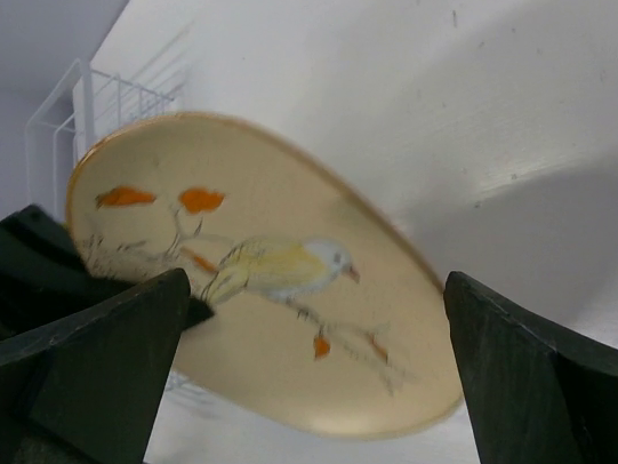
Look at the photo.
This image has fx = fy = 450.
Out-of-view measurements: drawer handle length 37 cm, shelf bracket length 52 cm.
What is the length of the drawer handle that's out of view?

The drawer handle is 37 cm long.

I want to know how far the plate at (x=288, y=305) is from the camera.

Approx. 22.1cm

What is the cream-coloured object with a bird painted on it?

A decorated plate

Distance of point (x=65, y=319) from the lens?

Approx. 9.9cm

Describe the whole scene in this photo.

A tilted cream plate painted with a yellowish bird, branches and orange leaves is seen between dark gripper fingers. Behind it are a white wire rack and a pale, lightly marked surface with soft shadows. Another dark object reaches in from the left, overlapping the plate.

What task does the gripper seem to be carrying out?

It seems to be handling a plate near a white wire rack, perhaps to put it in or take it out.

